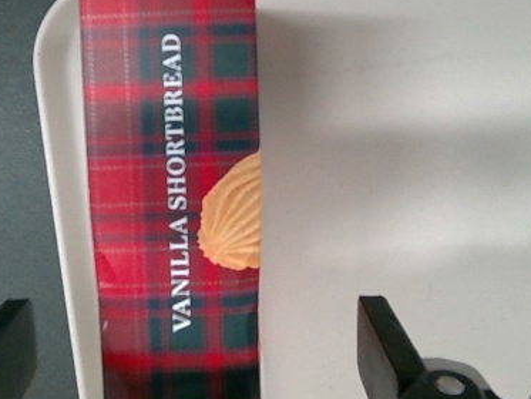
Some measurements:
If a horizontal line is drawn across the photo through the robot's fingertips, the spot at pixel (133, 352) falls below it.
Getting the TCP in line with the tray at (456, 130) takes 10.4cm right and 3.9cm up.
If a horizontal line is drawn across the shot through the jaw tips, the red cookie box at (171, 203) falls above it.
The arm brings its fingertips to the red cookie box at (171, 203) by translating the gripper 0.3cm left, 3.8cm up and 2.3cm back.
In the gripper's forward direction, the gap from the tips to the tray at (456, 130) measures 6.9cm.
